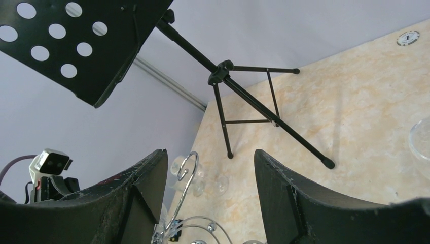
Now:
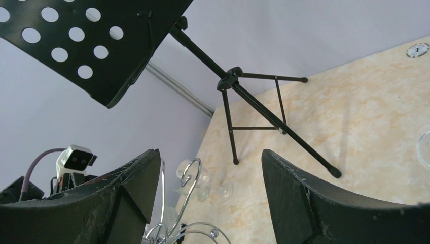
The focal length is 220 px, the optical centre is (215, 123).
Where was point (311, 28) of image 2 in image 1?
[301, 18]
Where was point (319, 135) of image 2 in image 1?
[312, 127]
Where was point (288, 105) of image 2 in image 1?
[280, 97]
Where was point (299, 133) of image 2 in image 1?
[293, 125]
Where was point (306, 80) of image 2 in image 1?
[298, 71]
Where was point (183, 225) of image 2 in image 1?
[179, 221]
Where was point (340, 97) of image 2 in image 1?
[332, 87]
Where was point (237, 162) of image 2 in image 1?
[231, 156]
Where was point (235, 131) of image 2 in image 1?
[228, 125]
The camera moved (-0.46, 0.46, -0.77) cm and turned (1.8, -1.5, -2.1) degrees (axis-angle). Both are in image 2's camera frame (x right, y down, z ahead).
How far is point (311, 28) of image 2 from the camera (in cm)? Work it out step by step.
Match in image 1: (301, 18)
Lens distortion: small
Corrected for the turn = (301, 18) rotated by (-1.8, 1.5, 2.1) degrees = (310, 29)
Parallax in x = 310 - 311 = -1 px, too small to triangulate
Depth ≈ 59.2 cm
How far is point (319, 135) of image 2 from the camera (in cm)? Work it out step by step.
Match in image 1: (312, 127)
Lens distortion: small
Corrected for the turn = (312, 127) rotated by (-1.8, 1.5, 2.1) degrees = (319, 138)
Parallax in y = 138 - 135 = 3 px, too small to triangulate
Depth ≈ 57.0 cm
